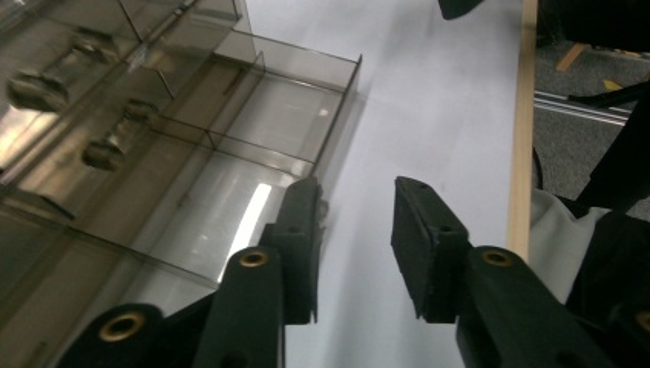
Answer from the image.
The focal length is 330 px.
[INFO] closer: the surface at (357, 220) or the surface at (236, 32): the surface at (357, 220)
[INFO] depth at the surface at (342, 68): 23.5 cm
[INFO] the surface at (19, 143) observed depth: 10.6 cm
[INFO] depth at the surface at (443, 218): 7.6 cm
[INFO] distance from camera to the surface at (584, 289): 24.4 cm
